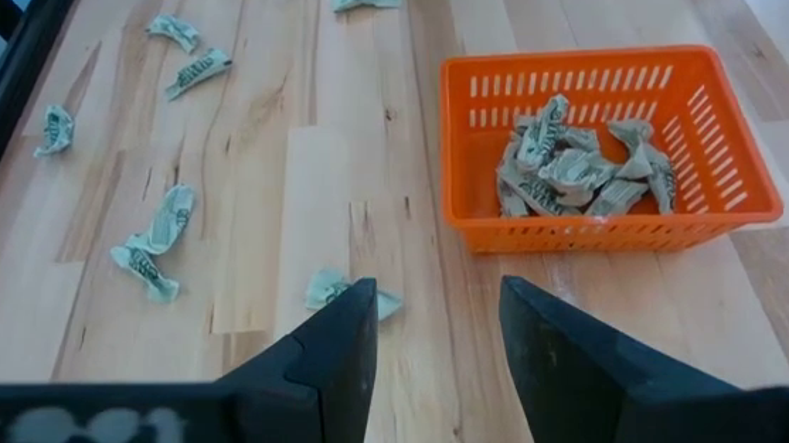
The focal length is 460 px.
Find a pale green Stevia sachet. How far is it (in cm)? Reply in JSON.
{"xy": [214, 62], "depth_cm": 36.3}
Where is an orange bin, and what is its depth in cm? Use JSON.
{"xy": [660, 85], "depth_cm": 27.3}
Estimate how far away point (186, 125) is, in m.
0.345
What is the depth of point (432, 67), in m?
0.349
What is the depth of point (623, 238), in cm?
23.5
